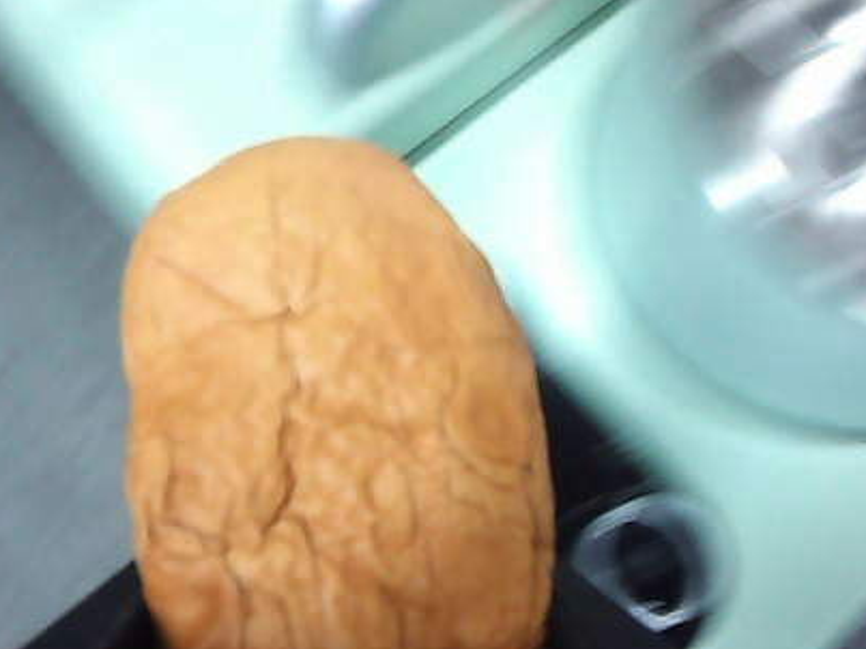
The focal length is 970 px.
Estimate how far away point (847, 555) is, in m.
0.268
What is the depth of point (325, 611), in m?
0.096
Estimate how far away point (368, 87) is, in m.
0.266
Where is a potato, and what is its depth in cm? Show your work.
Location: (334, 506)
Edge pixels: (133, 514), (553, 497)
Apparent size = sqrt((553 - 133)^2 + (514 - 497)^2) = 420 px
Actual size: about 4.7 cm
Distance = focal length * actual size / apparent size = 970 * 4.7 / 420 = 10.9 cm
